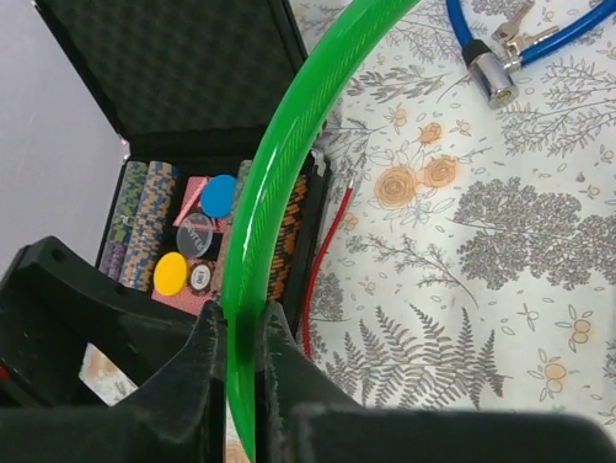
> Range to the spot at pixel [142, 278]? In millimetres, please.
Relative to the camera, the spot at pixel [142, 278] sits at a depth of 591 millimeters.
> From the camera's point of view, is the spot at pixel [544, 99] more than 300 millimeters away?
yes
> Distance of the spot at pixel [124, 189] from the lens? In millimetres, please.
Along the camera's viewing axis, the spot at pixel [124, 189] is 632 millimeters out.
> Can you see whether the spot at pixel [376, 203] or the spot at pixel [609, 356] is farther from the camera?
Between the spot at pixel [376, 203] and the spot at pixel [609, 356], the object deeper in the scene is the spot at pixel [376, 203].
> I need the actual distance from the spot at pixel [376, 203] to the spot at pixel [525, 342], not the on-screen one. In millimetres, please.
The distance from the spot at pixel [376, 203] to the spot at pixel [525, 342] is 173 millimeters.
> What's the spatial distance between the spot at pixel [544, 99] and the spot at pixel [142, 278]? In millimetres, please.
Between the spot at pixel [544, 99] and the spot at pixel [142, 278], the distance is 432 millimeters.
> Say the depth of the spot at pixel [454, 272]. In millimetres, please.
The camera is separated from the spot at pixel [454, 272] by 448 millimeters.
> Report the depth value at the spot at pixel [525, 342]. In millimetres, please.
In this image, the depth of the spot at pixel [525, 342] is roughly 406 millimeters.
